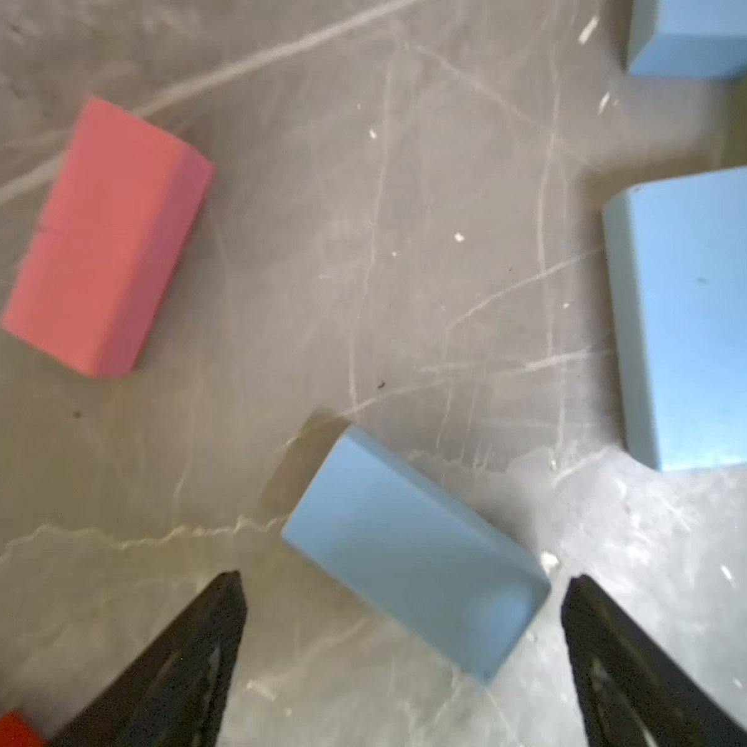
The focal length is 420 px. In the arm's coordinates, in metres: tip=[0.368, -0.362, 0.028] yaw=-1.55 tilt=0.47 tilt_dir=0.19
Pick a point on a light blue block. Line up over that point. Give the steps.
Light blue block: pixel (414, 549)
Where the gripper would land: (396, 592)
Error right in the image ≈ 0.004 m
Error up in the image ≈ 0.010 m
Image right, in the arm's axes = (cos(yaw), sin(yaw)) = (cos(-1.55), sin(-1.55)) = (0.021, -1.000)
Image up, in the arm's axes = (-sin(yaw), cos(yaw)) = (1.000, 0.021)
Move = error right × image right + error up × image up = 0.004 × (0.021, -1.000) + 0.010 × (1.000, 0.021) = (0.010, -0.004) m
New position = tip + move = (0.368, -0.362) + (0.010, -0.004) = (0.378, -0.366) m
Length of the move = √(0.010² + (-0.004)²) = 0.011 m
Already lined up (within 0.02 m)? 0.011 < 0.02, so yes
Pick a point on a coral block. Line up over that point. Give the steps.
Coral block: pixel (103, 238)
Where the gripper would land: (396, 592)
Error right in the image ≈ -0.069 m
Error up in the image ≈ 0.078 m
Image right, in the arm's axes = (cos(yaw), sin(yaw)) = (cos(-1.55), sin(-1.55)) = (0.021, -1.000)
Image up, in the arm's axes = (-sin(yaw), cos(yaw)) = (1.000, 0.021)
Move = error right × image right + error up × image up = -0.069 × (0.021, -1.000) + 0.078 × (1.000, 0.021) = (0.077, 0.071) m
New position = tip + move = (0.368, -0.362) + (0.077, 0.071) = (0.445, -0.291) m
Length of the move = √(0.077² + 0.071²) = 0.105 m
Already lined up (within 0.02 m)? 0.105 ≥ 0.02, so no
